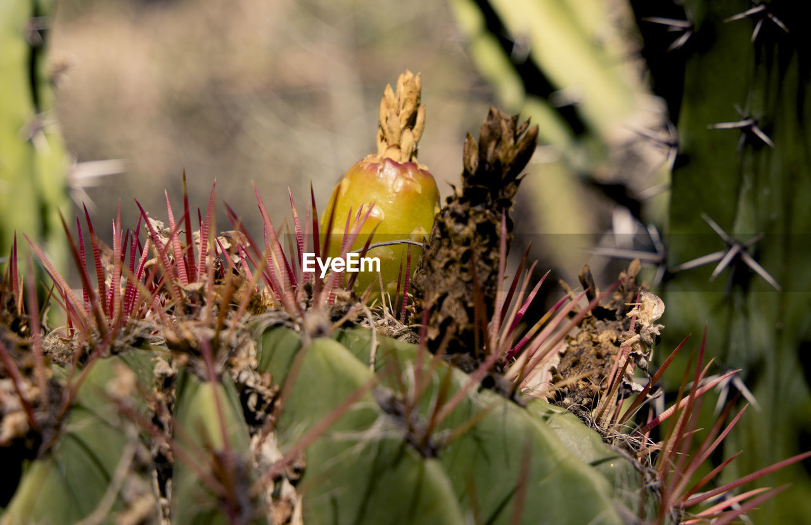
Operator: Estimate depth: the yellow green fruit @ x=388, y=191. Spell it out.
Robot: seven inches
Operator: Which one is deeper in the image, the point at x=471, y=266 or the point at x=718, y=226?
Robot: the point at x=718, y=226
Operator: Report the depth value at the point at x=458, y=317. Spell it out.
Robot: five inches
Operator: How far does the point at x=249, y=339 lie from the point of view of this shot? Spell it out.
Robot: five inches
